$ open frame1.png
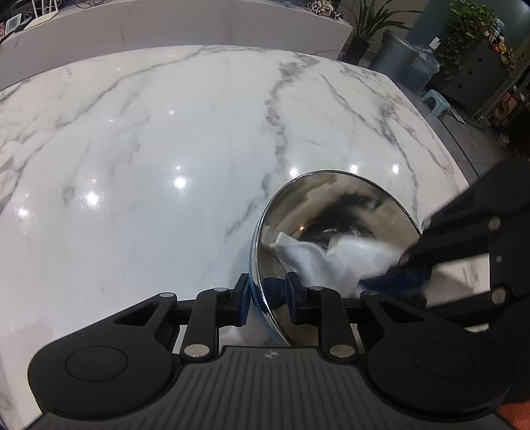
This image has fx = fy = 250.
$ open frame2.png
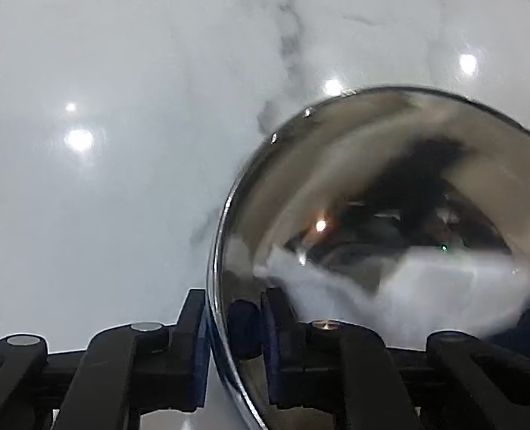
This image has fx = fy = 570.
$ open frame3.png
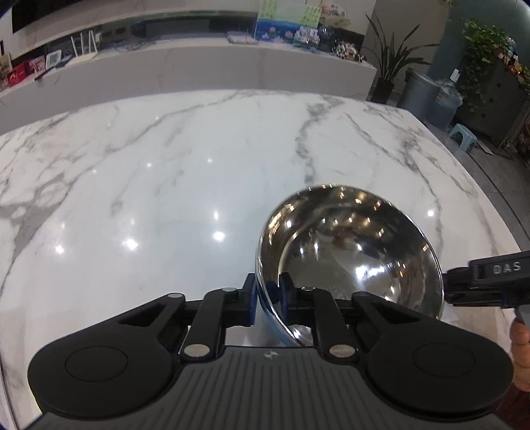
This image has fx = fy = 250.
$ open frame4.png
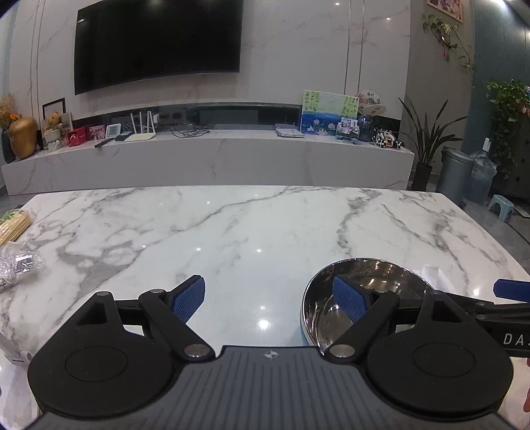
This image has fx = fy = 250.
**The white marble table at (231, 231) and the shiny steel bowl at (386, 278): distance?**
Roughly 24.5 centimetres.

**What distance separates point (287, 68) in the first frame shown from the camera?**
35.8 centimetres.

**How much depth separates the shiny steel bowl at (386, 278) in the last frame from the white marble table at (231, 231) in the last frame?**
My estimate is 17.9 centimetres.

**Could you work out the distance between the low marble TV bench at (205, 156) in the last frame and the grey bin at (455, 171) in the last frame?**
The distance is about 172.2 centimetres.

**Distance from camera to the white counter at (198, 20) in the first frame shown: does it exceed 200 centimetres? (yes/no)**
No.

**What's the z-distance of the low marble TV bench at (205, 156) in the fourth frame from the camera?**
I'd say 138.9 centimetres.

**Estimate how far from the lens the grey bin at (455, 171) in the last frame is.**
Roughly 139.2 centimetres from the viewpoint.

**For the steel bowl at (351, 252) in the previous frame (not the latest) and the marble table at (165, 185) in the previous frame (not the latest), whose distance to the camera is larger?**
The farther one is the marble table.

